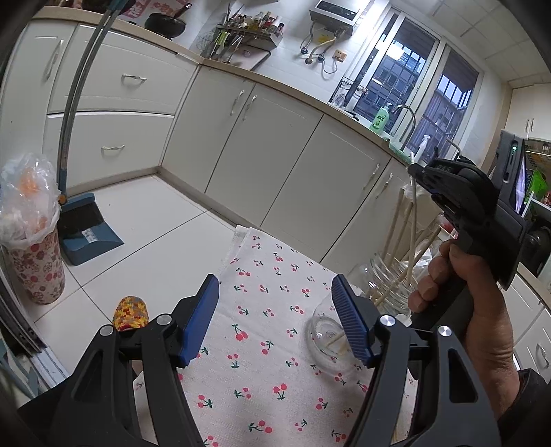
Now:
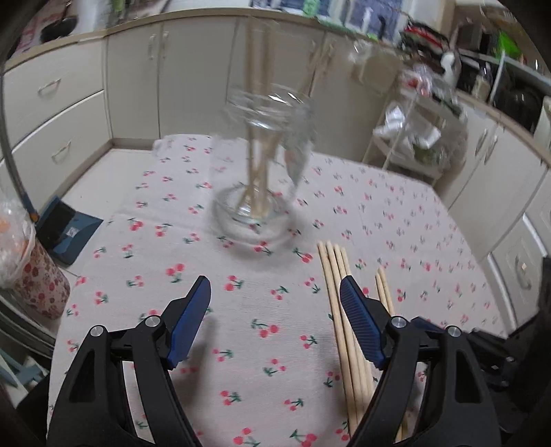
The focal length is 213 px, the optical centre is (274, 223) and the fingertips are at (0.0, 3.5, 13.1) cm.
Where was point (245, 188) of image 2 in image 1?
[338, 333]
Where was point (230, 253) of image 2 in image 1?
[319, 379]
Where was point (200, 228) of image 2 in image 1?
[297, 354]
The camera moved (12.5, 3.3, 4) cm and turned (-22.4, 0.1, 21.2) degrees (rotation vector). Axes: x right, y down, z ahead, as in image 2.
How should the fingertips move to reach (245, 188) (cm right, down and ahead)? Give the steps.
Same point in image 1: (338, 333)
Lens distortion: too large to triangulate
Depth ~ 18.6 cm
Right of the camera = (x - centre x) * depth / focal length = (245 - 274) * 18.6 / 213 = -2.5 cm
Down from the camera = (y - centre y) * depth / focal length = (188 - 223) * 18.6 / 213 = -3.1 cm
Offset = (right, down, depth) - fingertips = (-2.5, -3.1, 18.6) - (0.0, 3.5, 13.1) = (-2.5, -6.6, 5.5) cm
Would the fingertips close on that exact spot? no
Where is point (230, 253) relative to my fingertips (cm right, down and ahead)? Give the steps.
Same point in image 1: (319, 379)
Lens distortion: too large to triangulate
Depth ~ 17.5 cm
Right of the camera = (x - centre x) * depth / focal length = (230 - 274) * 17.5 / 213 = -3.6 cm
Down from the camera = (y - centre y) * depth / focal length = (253 - 223) * 17.5 / 213 = 2.5 cm
Offset = (right, down, depth) - fingertips = (-3.6, 2.5, 17.5) - (0.0, 3.5, 13.1) = (-3.6, -1.0, 4.4) cm
Would the fingertips close on that exact spot? no
